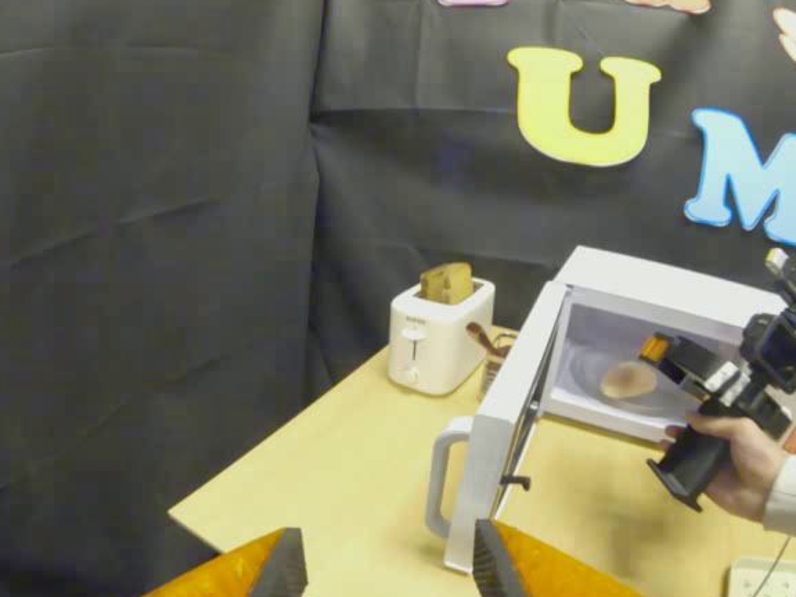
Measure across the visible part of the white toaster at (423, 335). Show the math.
Physical span ~ 14.5 cm
Endpoints: (390, 333), (472, 338)
Span in the image = sqrt((472 - 390)**2 + (338 - 333)**2) = 82 px
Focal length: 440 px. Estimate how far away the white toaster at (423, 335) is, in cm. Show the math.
Depth = focal length * physical span / span in the image = 440 * 14.5 / 82 = 77.8 cm
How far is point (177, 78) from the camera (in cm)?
65.1
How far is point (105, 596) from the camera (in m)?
0.763
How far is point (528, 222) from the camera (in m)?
0.987
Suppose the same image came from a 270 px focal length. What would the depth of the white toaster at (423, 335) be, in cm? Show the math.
Depth = focal length * physical span / span in the image = 270 * 14.5 / 82 = 47.7 cm
